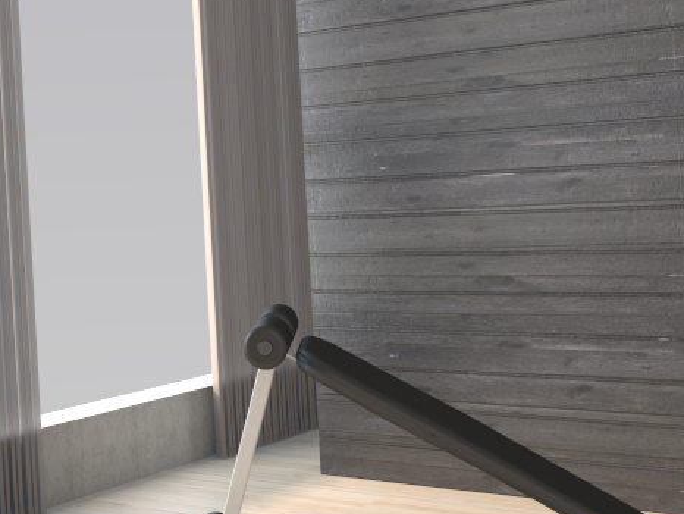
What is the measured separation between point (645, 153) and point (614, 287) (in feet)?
1.32

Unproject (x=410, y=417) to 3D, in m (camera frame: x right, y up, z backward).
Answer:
(0.12, -0.30, -2.47)

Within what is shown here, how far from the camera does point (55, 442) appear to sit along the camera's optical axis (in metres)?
4.19

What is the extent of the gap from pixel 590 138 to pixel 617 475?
994 millimetres

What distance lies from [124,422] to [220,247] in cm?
77

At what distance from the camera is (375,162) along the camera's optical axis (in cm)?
434

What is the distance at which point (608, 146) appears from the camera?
393cm

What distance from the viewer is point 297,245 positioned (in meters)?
5.27

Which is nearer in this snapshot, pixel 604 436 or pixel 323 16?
pixel 604 436

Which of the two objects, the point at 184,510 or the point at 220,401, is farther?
the point at 220,401

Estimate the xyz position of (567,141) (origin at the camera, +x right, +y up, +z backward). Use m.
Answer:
(0.67, 0.35, -3.99)

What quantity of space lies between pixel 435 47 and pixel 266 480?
156cm

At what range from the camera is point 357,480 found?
4.44 m

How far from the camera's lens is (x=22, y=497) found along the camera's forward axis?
396 cm

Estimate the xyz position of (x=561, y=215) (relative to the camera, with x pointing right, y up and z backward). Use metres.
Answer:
(0.65, 0.13, -4.02)

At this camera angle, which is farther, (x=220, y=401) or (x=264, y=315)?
(x=220, y=401)

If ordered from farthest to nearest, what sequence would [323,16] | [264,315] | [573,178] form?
[323,16] > [573,178] > [264,315]

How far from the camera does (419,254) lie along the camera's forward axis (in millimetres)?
4290

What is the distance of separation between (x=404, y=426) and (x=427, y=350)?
5.99ft

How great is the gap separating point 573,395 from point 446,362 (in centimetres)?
42

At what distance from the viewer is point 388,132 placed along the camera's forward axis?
14.1ft

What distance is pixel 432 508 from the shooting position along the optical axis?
13.3 ft

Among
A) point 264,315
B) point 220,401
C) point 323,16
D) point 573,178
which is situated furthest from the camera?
point 220,401
